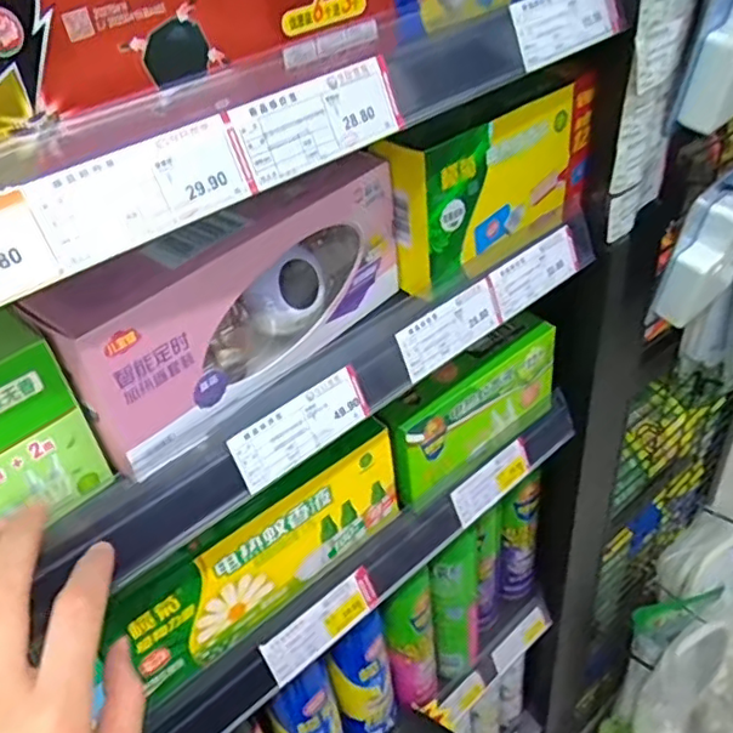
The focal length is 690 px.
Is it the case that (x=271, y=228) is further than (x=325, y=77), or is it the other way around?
(x=271, y=228)

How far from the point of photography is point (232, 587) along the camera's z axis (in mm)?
496

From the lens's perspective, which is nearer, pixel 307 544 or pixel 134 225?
pixel 134 225

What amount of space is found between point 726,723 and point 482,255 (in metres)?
1.352

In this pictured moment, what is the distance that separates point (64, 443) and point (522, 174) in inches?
13.94

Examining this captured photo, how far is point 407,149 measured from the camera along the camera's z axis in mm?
431

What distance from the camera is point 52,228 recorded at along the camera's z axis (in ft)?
0.910

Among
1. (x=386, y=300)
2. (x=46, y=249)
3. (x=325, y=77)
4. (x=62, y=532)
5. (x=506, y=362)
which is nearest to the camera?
(x=46, y=249)

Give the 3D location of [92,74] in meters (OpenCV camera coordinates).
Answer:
(-0.110, -0.117, 0.277)

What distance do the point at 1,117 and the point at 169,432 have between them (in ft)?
0.607

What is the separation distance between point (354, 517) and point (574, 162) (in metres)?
0.327

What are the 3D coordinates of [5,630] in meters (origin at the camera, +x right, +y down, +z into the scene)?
(-0.149, 0.109, 0.285)

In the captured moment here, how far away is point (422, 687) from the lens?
783 millimetres

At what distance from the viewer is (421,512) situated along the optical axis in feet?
1.967

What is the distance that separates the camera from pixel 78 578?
0.310 metres

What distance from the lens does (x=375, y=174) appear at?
445mm

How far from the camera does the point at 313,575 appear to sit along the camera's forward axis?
55.1 centimetres

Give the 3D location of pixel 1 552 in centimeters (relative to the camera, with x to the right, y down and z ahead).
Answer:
(-15.8, 8.1, 30.0)

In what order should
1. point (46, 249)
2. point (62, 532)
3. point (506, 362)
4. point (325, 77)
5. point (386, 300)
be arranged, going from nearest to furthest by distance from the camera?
1. point (46, 249)
2. point (325, 77)
3. point (62, 532)
4. point (386, 300)
5. point (506, 362)

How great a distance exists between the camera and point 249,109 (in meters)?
0.322

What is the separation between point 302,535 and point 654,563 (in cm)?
86.2

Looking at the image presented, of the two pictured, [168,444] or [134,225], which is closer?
[134,225]

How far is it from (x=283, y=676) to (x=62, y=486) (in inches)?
10.06
